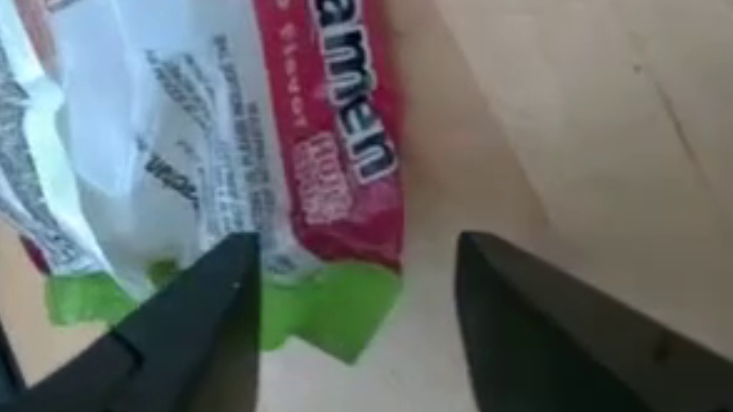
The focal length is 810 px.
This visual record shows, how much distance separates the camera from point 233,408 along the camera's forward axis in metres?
0.082

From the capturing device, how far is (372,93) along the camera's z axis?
11.4cm

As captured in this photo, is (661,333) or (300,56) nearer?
(661,333)

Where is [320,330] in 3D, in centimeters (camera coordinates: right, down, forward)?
(-0.7, 1.8, 11.9)

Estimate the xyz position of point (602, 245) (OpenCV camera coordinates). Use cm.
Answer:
(3.1, 0.5, 11.3)

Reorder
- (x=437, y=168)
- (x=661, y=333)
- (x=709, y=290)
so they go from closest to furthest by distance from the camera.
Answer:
(x=661, y=333), (x=709, y=290), (x=437, y=168)

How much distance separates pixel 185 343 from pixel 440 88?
6.4 centimetres

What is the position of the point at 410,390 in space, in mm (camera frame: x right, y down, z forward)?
(7, 31, 144)

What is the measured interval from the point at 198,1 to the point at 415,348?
6.9cm

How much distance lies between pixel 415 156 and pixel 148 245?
0.146 ft

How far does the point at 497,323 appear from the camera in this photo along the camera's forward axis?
0.307 ft

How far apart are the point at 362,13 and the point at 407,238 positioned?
0.040m

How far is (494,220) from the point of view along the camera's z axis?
123mm

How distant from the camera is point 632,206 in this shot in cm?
10.8

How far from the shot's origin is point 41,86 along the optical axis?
123mm

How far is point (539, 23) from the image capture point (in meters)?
0.109

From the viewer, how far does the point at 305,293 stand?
4.58 inches

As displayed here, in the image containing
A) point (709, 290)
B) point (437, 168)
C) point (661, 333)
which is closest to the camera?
point (661, 333)

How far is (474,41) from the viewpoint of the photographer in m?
0.116

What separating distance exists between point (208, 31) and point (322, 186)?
2.7 cm

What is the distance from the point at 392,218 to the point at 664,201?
0.035 meters

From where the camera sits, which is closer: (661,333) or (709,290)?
(661,333)

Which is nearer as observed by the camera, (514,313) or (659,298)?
(514,313)
